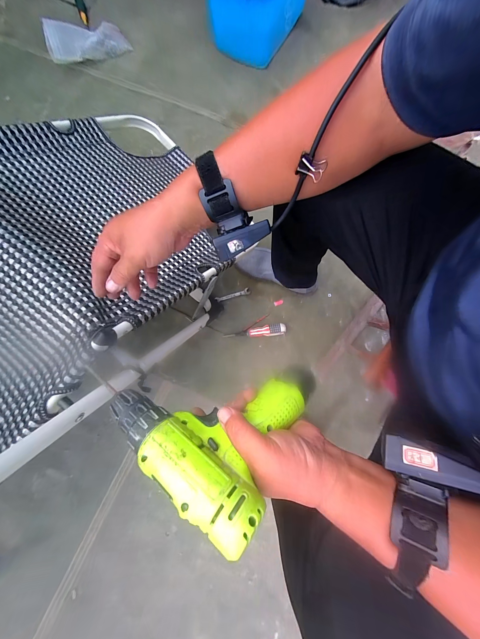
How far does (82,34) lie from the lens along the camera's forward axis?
0.85 m

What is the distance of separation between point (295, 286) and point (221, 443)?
1.637 ft

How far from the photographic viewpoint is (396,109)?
192 mm

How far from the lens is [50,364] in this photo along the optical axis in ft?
1.23

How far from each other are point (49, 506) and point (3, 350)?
529 millimetres

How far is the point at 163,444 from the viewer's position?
21.1 centimetres

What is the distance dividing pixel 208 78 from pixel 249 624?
1.64 m

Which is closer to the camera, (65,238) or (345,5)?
(65,238)

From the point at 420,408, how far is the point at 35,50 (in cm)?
165.4

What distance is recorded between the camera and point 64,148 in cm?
54.2

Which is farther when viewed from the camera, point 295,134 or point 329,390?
point 329,390

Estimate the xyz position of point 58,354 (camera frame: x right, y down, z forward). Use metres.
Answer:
(-0.284, 0.055, 0.375)

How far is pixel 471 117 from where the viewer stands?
0.600 feet

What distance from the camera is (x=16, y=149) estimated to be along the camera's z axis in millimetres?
492

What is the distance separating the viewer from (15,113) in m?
0.85

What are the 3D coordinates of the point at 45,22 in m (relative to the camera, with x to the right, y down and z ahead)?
(-0.644, -0.985, 0.797)

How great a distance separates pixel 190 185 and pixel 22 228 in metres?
0.39

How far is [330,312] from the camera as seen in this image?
0.74 meters

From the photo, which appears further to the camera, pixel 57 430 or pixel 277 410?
pixel 57 430

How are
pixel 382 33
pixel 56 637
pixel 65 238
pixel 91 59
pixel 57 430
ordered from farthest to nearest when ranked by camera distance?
pixel 91 59 → pixel 56 637 → pixel 65 238 → pixel 57 430 → pixel 382 33

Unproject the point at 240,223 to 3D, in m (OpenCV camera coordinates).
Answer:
(0.000, -0.109, 0.272)

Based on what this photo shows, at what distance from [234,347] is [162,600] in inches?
26.19

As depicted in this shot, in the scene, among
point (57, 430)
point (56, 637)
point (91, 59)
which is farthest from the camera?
point (91, 59)
